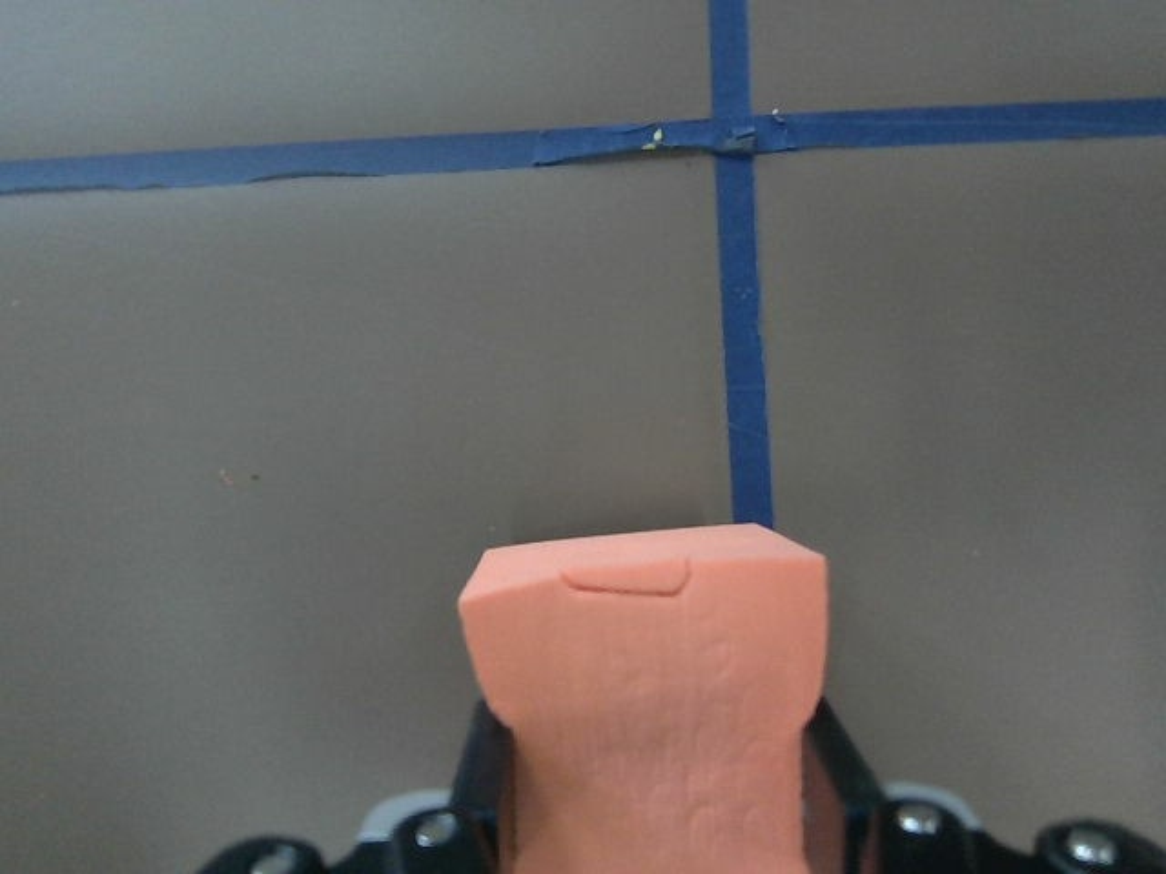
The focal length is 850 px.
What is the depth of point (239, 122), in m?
0.216
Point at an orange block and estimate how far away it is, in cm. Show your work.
Pixel: (649, 663)
Endpoints: (487, 699), (817, 699)
Size in pixels = 817 - 487 = 330 px
Actual size ~ 5.6 cm
Depth = focal length * actual size / size in pixels = 850 * 5.6 / 330 = 14.4 cm
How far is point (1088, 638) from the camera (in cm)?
20.3
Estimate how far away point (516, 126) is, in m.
0.215
